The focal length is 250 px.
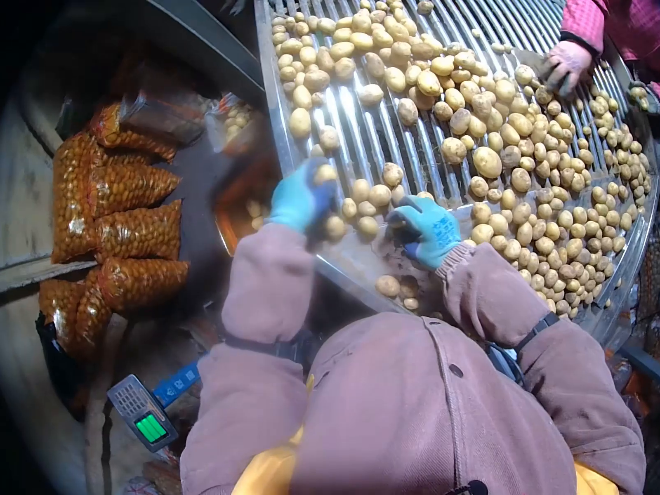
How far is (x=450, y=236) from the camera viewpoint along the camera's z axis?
34.0cm

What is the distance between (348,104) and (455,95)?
20.6 cm

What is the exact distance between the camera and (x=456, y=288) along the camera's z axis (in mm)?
313

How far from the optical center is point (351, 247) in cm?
48.3

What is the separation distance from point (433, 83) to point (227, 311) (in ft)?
1.57

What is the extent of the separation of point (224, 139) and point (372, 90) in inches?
20.56

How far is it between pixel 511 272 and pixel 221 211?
2.526ft

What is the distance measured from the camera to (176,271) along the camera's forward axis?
1.40 m

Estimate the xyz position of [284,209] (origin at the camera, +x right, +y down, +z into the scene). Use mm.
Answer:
(-65, -54, 357)

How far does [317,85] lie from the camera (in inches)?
16.20

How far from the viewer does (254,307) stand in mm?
310

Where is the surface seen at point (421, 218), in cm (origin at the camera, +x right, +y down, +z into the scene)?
(13.0, -4.2, 34.3)

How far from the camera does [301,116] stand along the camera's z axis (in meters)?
0.42

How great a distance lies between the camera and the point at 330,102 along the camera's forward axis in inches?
17.79

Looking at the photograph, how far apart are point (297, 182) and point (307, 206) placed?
44 mm

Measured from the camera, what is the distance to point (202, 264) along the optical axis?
1.54 m

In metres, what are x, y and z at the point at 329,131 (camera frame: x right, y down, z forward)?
(-0.005, -0.210, 0.427)
